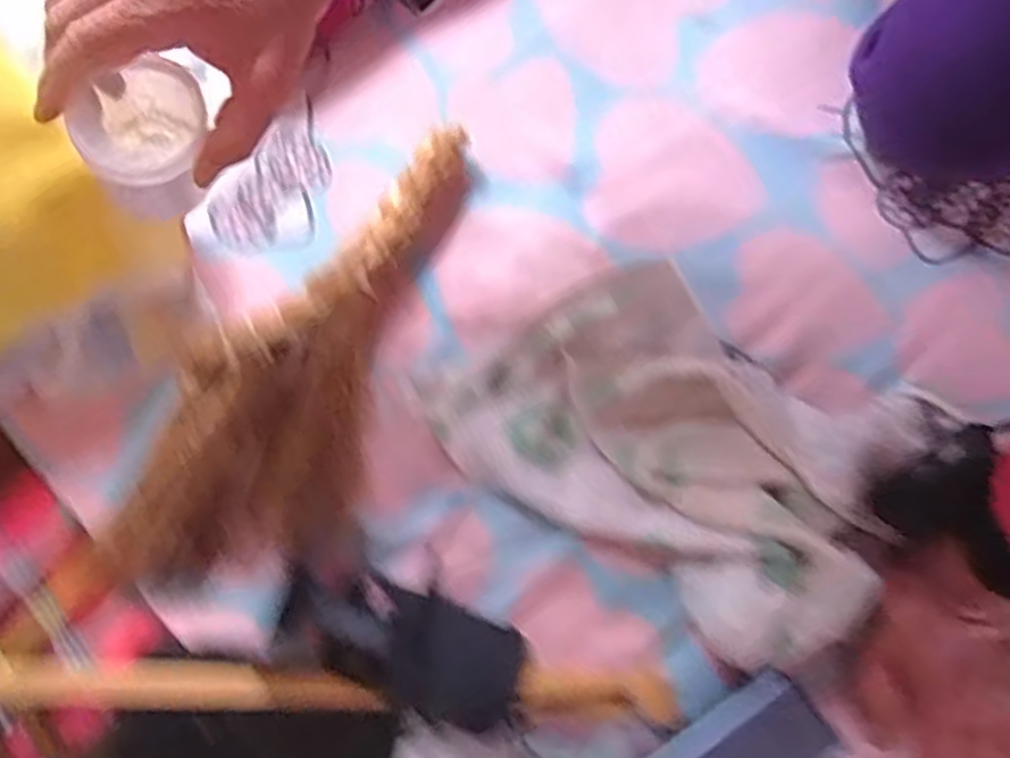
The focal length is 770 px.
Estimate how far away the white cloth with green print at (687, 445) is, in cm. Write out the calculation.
Opposite edges: (443, 373), (874, 604)
Physical span ≈ 30.6 cm
Span in the image = √((874 − 443)² + (604 − 373)²) = 489 px
Distance = focal length × physical span / span in the image = 770 × 30.6 / 489 = 48.2 cm
